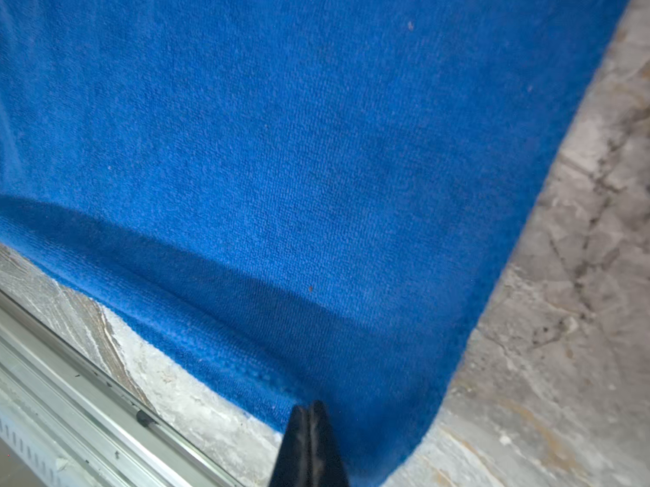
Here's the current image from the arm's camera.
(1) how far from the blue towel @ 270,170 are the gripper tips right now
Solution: 8.0 centimetres
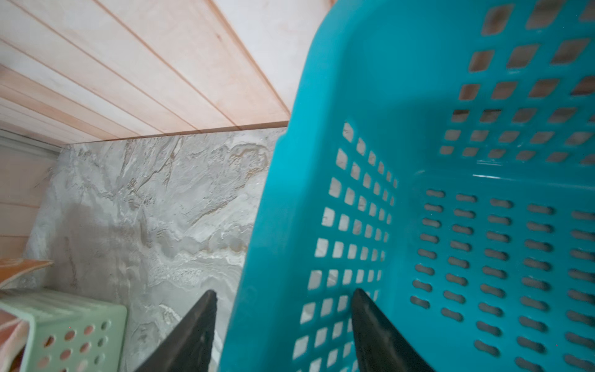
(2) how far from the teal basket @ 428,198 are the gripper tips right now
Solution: 10.8 centimetres
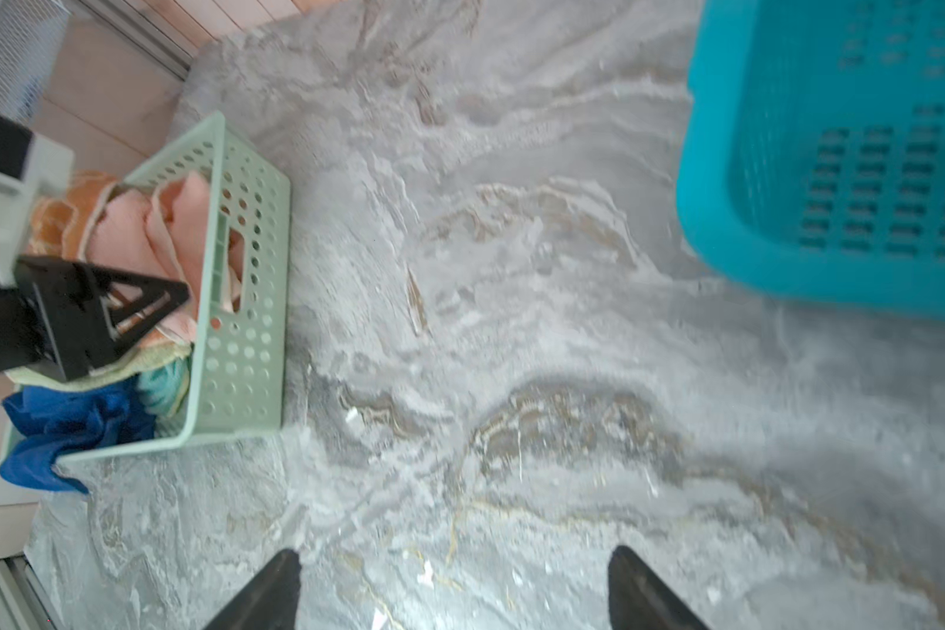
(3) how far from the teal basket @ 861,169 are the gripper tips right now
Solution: 24.5 centimetres
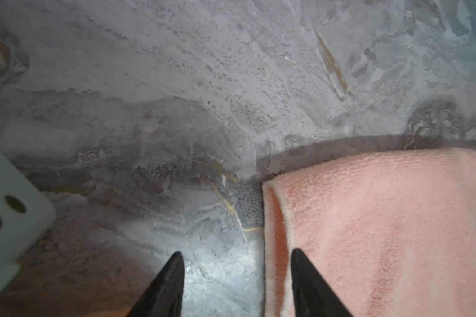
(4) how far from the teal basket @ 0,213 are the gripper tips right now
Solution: 8.7 centimetres
